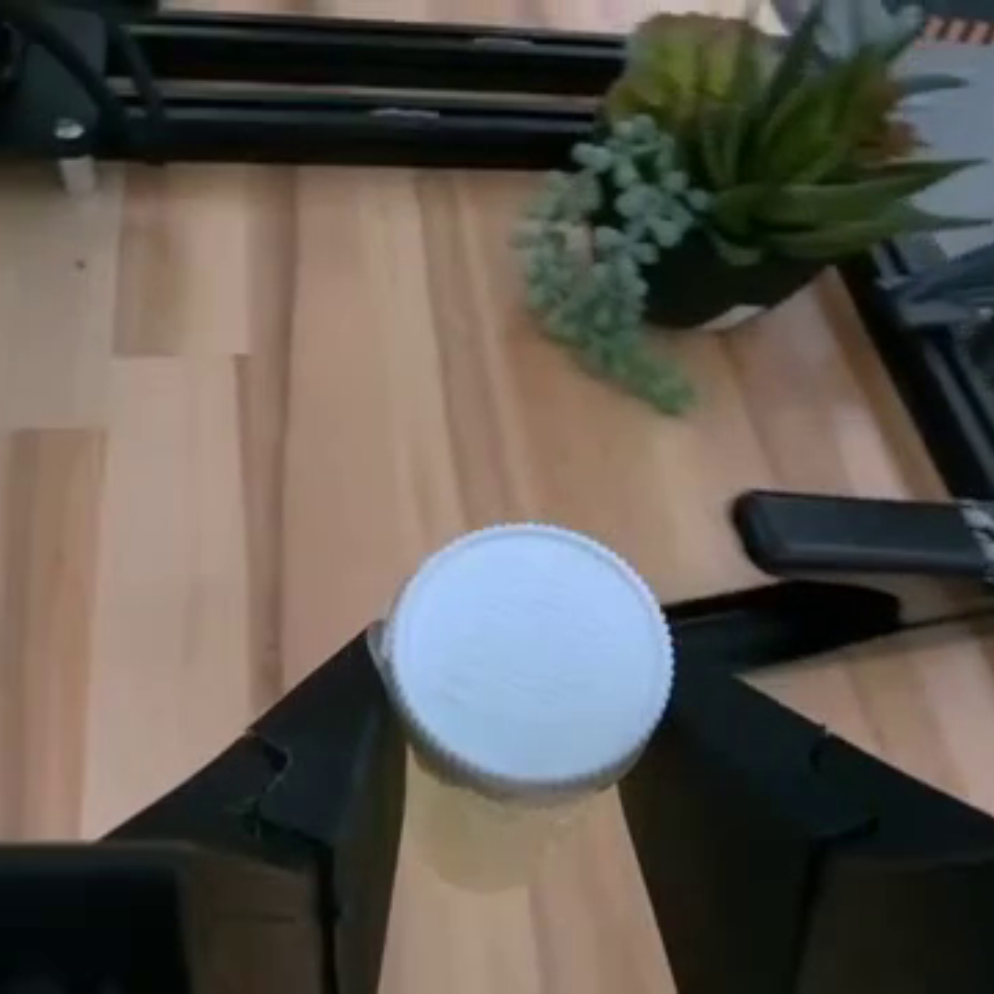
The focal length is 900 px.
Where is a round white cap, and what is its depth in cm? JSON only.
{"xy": [528, 636], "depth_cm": 8.4}
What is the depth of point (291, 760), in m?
0.07
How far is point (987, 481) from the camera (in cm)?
30.9
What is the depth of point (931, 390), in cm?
33.4
